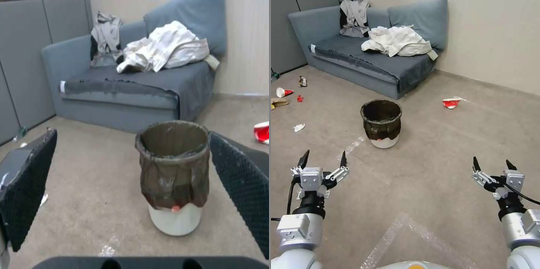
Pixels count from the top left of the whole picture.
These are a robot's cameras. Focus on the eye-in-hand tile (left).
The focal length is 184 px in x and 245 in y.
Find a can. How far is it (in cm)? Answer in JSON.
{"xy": [174, 175], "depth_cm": 55.5}
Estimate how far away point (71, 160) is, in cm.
121.5
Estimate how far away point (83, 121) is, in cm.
172.0
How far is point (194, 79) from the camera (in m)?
1.123
